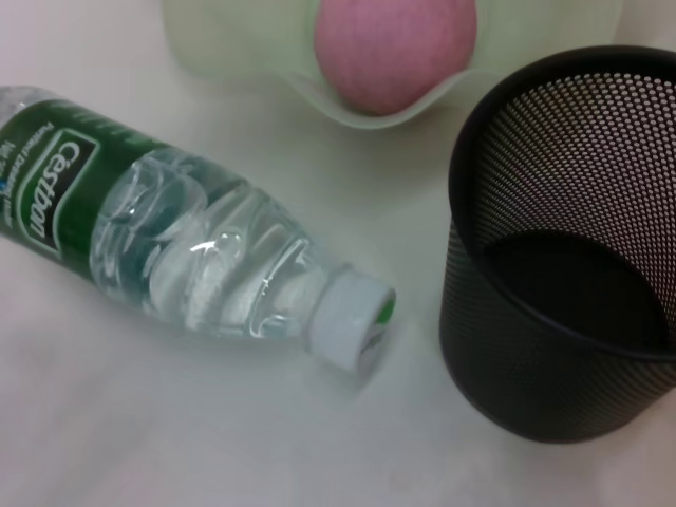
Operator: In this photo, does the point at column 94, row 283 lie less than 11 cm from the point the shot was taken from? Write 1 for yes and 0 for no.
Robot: 0
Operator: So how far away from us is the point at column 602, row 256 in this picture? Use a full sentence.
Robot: The camera sees the point at column 602, row 256 at a depth of 23.7 cm.
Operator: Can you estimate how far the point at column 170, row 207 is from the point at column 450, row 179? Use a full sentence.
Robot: The distance of the point at column 450, row 179 from the point at column 170, row 207 is about 10.2 cm.
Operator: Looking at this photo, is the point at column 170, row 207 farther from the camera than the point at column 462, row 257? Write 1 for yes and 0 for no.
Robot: 1
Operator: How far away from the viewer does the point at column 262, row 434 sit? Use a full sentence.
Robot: From the lens, the point at column 262, row 434 is about 23.0 cm away.
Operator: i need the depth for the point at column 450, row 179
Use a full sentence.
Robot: The distance between the lens and the point at column 450, row 179 is 15.0 cm.
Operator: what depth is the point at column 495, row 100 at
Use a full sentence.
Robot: The point at column 495, row 100 lies at roughly 15.9 cm from the camera.
